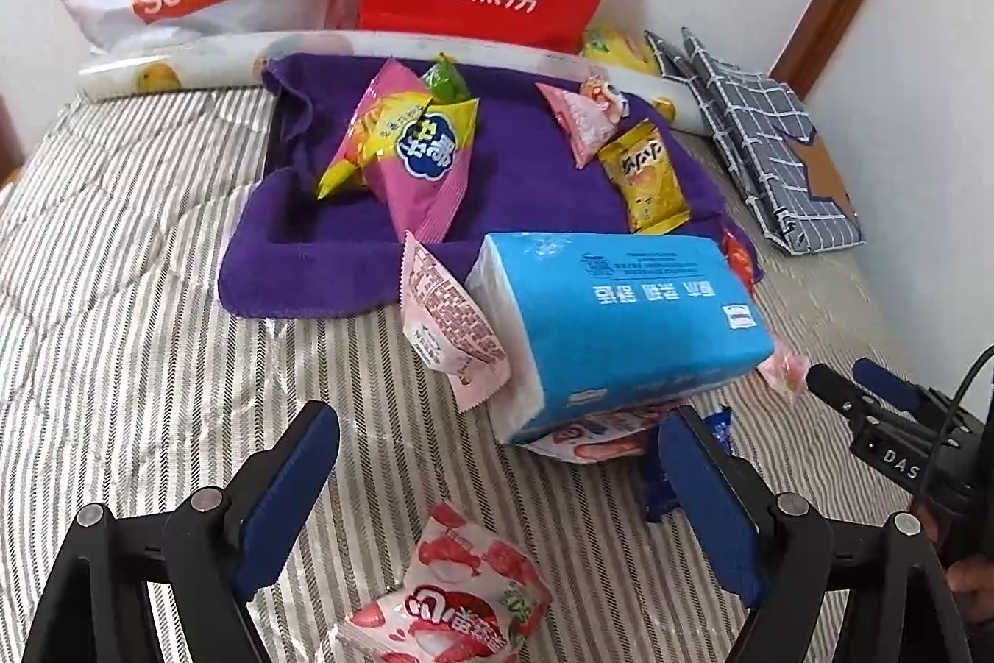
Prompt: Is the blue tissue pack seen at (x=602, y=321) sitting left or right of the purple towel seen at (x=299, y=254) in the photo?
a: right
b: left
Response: a

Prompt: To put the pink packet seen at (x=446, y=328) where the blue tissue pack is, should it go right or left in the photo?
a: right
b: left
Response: a

